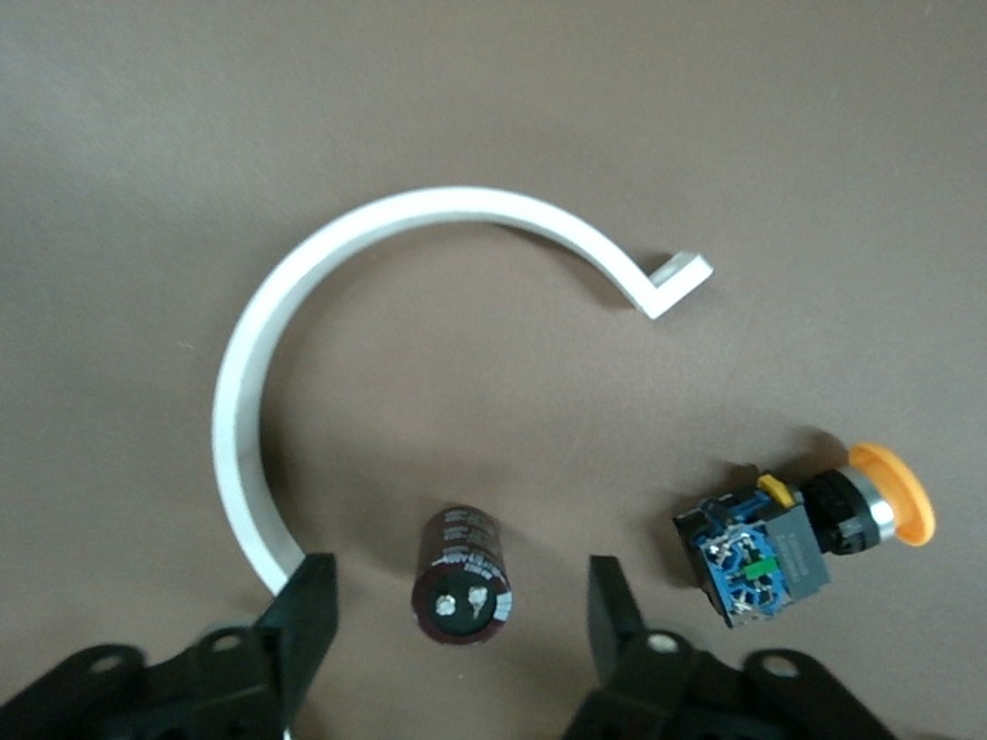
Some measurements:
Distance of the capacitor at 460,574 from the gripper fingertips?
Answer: 0.012 metres
